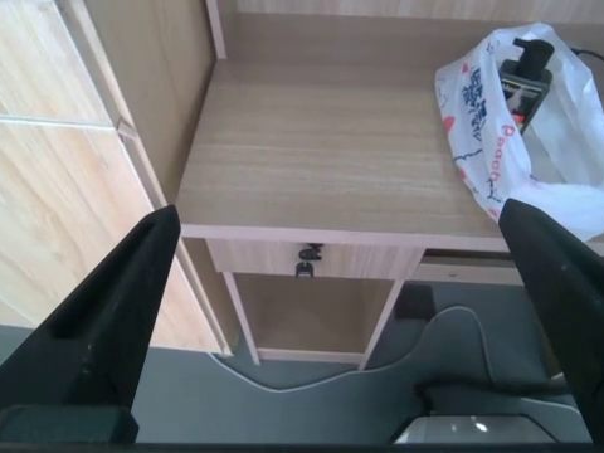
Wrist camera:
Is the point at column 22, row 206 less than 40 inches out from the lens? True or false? True
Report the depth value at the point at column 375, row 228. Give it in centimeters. 47.4 centimeters
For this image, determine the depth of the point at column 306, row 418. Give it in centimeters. 98.1 centimeters
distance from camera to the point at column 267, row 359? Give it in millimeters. 1053 millimeters
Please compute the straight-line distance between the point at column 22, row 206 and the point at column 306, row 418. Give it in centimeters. 75.1 centimeters
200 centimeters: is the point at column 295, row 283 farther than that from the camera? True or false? False
